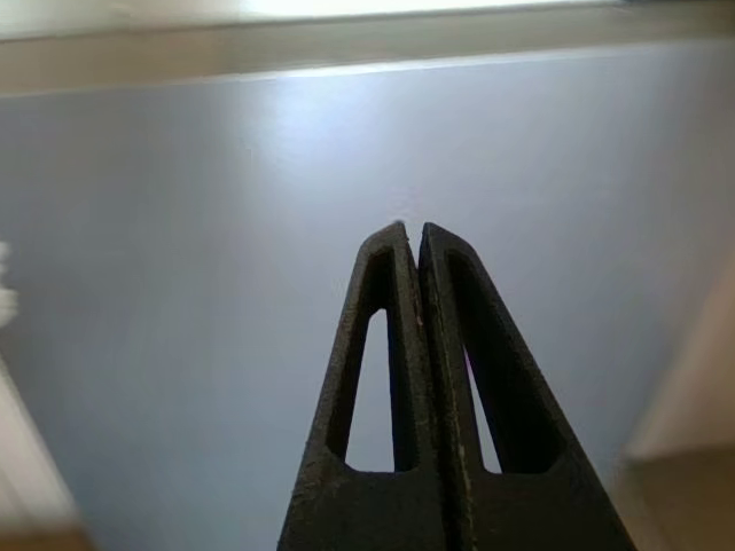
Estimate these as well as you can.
<question>What distance separates the surface at column 205, row 276 from the camera?</question>
<answer>52.5 cm</answer>
<question>How distant is the surface at column 60, row 548 from the surface at column 142, row 269?</question>
<answer>62.0 cm</answer>
<question>Of the surface at column 233, row 257 and the surface at column 640, row 392, which lies nearer to the camera?</question>
<answer>The surface at column 233, row 257</answer>
<question>Of the two, the surface at column 68, row 111 and the surface at column 60, row 548, which one is farther back?</question>
<answer>The surface at column 60, row 548</answer>
<question>What's the camera depth reading for the surface at column 178, row 390?</question>
<answer>61.3 cm</answer>
<question>How far off is the surface at column 233, row 257 from the surface at column 640, row 392?</question>
<answer>45.1 cm</answer>
<question>Can you tell how far the surface at column 142, row 269 is from the camera?</question>
<answer>51.1 cm</answer>
